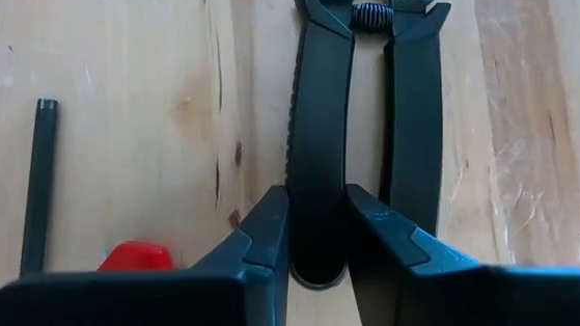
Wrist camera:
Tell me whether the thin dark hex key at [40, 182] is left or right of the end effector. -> Hmm, left.
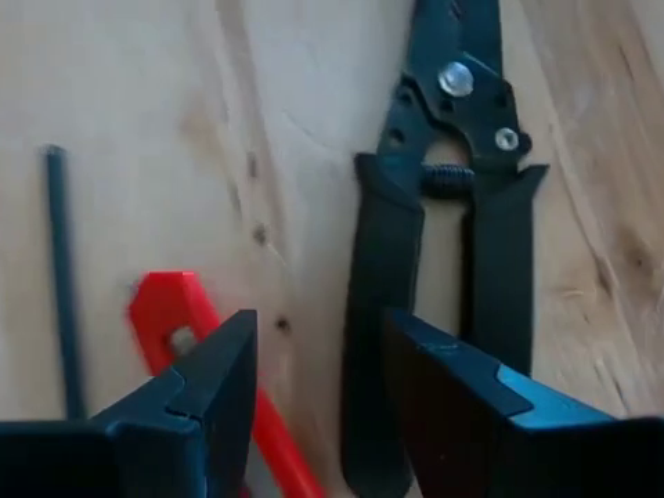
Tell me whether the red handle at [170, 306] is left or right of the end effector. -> Hmm, left.
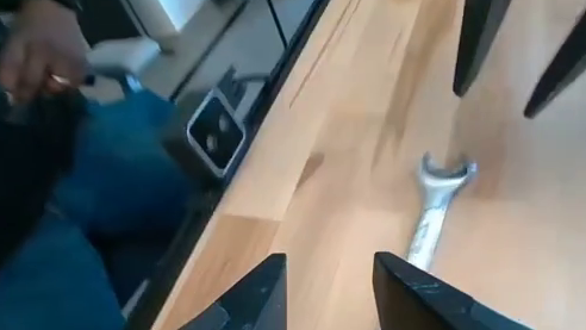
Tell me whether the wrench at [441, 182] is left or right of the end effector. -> Hmm, right.
